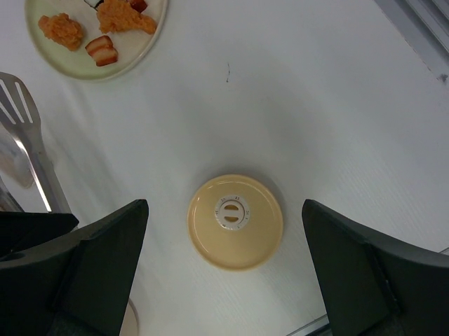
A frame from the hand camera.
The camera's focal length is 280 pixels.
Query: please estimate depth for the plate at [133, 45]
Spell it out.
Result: Thirty-five centimetres
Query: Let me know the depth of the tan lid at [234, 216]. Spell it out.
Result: Thirty-two centimetres
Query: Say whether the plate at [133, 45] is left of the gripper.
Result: Yes
